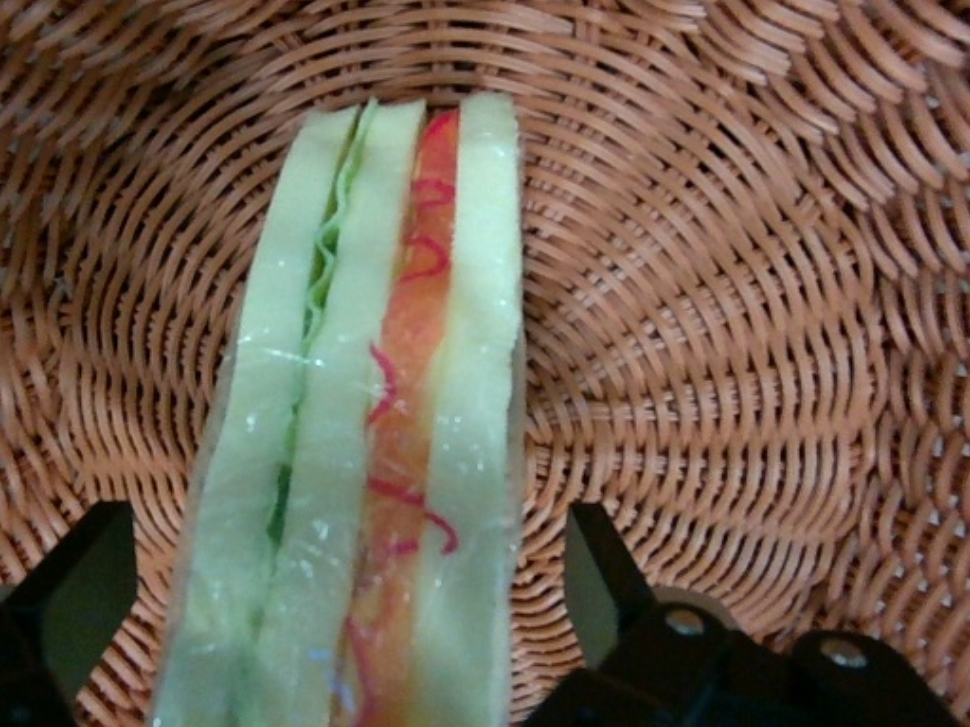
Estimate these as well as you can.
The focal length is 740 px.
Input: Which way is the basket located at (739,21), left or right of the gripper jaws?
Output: The basket located at (739,21)? right.
